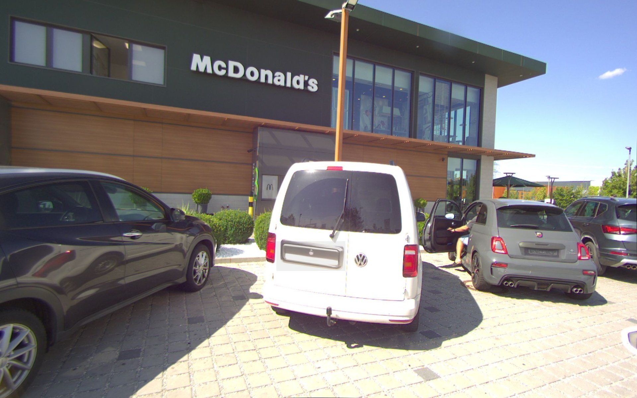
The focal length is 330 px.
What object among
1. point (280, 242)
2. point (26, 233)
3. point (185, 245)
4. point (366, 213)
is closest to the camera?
point (26, 233)

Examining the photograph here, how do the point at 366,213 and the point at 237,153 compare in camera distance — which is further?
the point at 237,153

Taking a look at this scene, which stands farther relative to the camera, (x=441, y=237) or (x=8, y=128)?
(x=8, y=128)

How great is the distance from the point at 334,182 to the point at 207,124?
11.8m

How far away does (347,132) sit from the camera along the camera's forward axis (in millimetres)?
14889

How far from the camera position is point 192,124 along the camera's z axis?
1336 cm

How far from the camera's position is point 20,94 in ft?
34.0

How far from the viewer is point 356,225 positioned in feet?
10.5

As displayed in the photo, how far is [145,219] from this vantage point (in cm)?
374

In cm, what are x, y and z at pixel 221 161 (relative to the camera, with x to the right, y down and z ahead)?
(-421, -162, 1384)

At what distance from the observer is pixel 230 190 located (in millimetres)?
14018

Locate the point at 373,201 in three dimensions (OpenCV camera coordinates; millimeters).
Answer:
(505, 3, 3164)

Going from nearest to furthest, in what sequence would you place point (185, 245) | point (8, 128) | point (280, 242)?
point (280, 242) → point (185, 245) → point (8, 128)

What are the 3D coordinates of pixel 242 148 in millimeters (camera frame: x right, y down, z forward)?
(-3419, -2228, 14159)

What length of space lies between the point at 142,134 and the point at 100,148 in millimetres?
1517

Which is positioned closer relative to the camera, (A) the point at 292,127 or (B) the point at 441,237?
(B) the point at 441,237

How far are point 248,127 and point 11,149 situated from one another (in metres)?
8.10

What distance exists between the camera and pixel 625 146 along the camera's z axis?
2730 centimetres

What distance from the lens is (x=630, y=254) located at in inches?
242

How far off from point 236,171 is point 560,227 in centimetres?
1181

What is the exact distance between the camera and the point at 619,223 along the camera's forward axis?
6274 mm

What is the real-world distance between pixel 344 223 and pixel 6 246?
257 centimetres

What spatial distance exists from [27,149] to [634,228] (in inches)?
663
